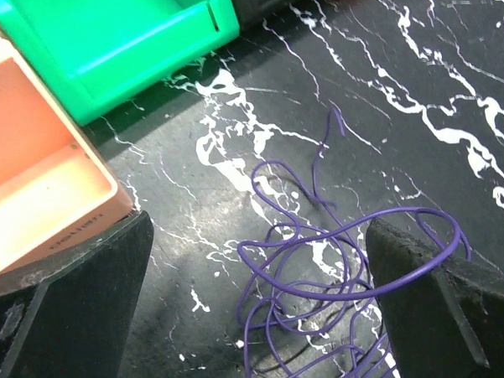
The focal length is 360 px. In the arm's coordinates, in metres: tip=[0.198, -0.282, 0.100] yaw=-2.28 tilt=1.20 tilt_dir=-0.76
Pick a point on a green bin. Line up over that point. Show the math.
Green bin: at (106, 32)
Going straight down, the gripper lands at: (240, 250)
Error right in the picture ≈ -0.101 m
Error up in the picture ≈ 0.153 m
Picture right, in the arm's axes = (cos(yaw), sin(yaw)) = (cos(-2.28), sin(-2.28)) = (-0.651, -0.759)
Picture up, in the arm's axes = (-sin(yaw), cos(yaw)) = (0.759, -0.651)
Move = error right × picture right + error up × picture up = -0.101 × (-0.651, -0.759) + 0.153 × (0.759, -0.651) = (0.182, -0.023) m
Target = tip + move = (0.198, -0.282) + (0.182, -0.023) = (0.380, -0.305) m
Length of the move = √(0.182² + (-0.023)²) = 0.183 m
Lined up already (within 0.02 m)? 0.183 ≥ 0.02, so no
